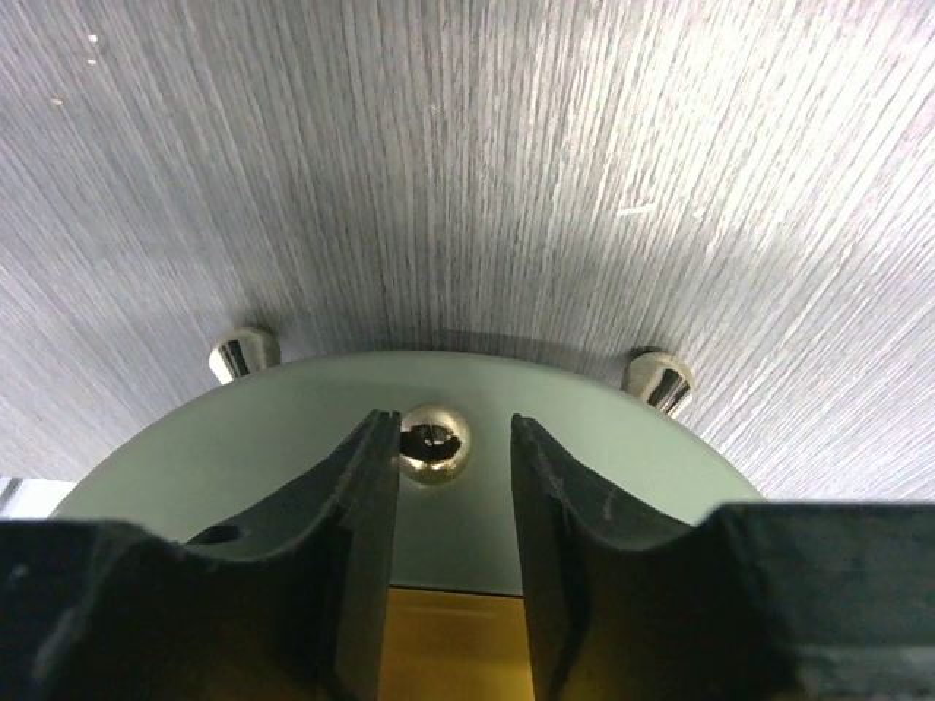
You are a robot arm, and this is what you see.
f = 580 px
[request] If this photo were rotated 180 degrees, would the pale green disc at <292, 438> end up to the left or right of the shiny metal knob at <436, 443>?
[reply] right
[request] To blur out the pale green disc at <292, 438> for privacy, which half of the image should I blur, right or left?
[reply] left
